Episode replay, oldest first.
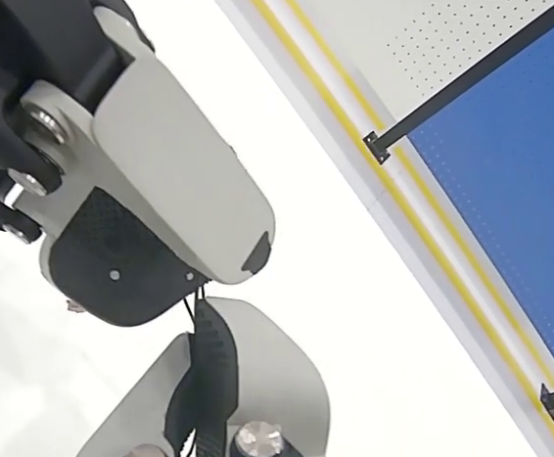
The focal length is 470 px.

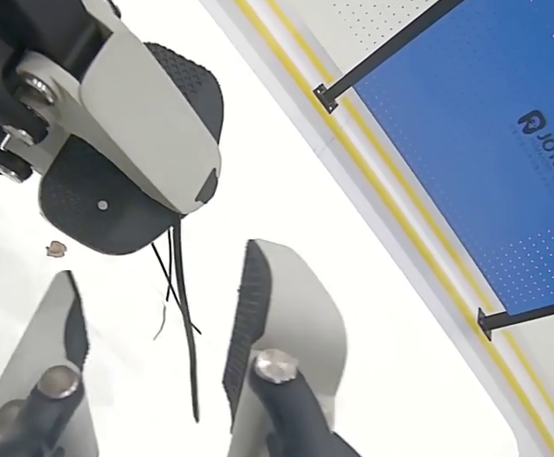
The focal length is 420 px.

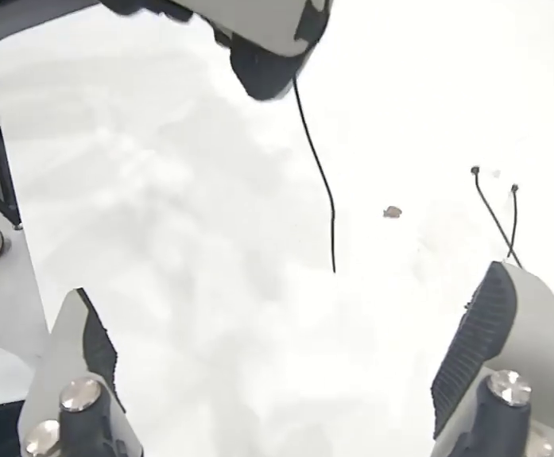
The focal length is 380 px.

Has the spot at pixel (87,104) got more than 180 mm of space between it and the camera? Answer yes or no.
Yes.
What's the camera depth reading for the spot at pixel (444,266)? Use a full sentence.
The depth at the spot at pixel (444,266) is 250 mm.
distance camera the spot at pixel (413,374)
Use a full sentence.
The distance between the camera and the spot at pixel (413,374) comes out to 213 mm.
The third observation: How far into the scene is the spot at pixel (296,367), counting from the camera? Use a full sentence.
Looking through the camera, the spot at pixel (296,367) is about 220 mm away.
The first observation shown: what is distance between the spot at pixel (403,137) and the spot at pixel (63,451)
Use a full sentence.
Going straight from the spot at pixel (403,137) to the spot at pixel (63,451) covers 1850 mm.
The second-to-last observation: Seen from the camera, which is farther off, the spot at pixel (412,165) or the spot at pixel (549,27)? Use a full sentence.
Of the pair the spot at pixel (412,165) and the spot at pixel (549,27), the one farther out is the spot at pixel (412,165).
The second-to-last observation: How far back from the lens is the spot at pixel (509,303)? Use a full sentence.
From where the picture was taken, the spot at pixel (509,303) is about 2296 mm away.
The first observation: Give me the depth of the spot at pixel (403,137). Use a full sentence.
Relative to the camera, the spot at pixel (403,137) sits at a depth of 1916 mm.
